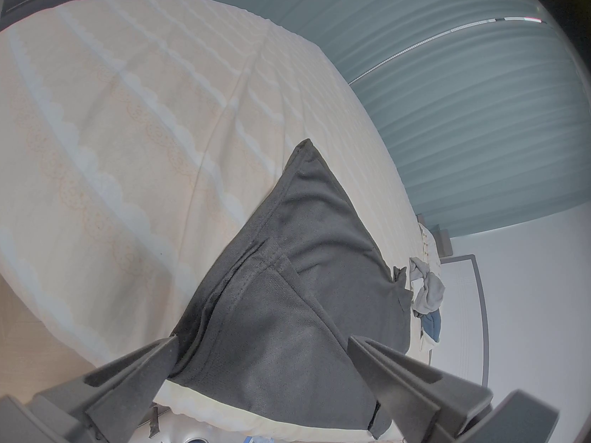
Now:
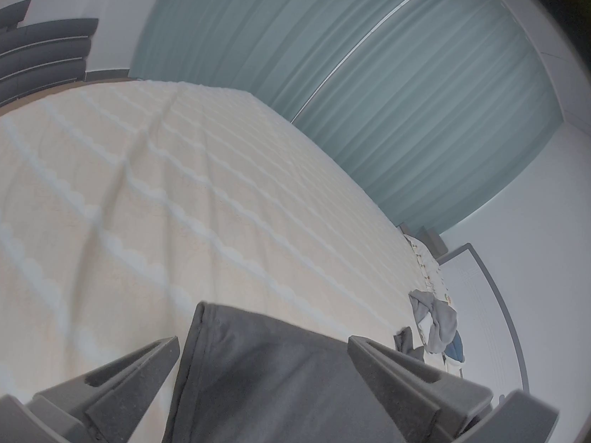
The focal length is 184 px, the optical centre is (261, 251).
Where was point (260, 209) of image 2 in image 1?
[327, 126]
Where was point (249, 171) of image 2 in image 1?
[321, 102]
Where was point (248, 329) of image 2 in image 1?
[323, 172]
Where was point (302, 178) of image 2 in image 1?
[352, 126]
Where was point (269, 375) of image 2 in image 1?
[331, 202]
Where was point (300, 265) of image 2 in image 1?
[347, 170]
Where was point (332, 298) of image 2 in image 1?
[362, 203]
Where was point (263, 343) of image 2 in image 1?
[329, 185]
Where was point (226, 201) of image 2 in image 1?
[309, 110]
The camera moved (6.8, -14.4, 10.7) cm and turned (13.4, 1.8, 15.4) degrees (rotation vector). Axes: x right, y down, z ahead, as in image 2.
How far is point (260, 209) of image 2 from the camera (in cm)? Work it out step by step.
In image 1: (327, 126)
Lens distortion: too large to triangulate
Depth by eye ≈ 28.8 cm
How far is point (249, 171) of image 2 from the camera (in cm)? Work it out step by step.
In image 1: (321, 102)
Lens distortion: too large to triangulate
Depth by eye ≈ 33.5 cm
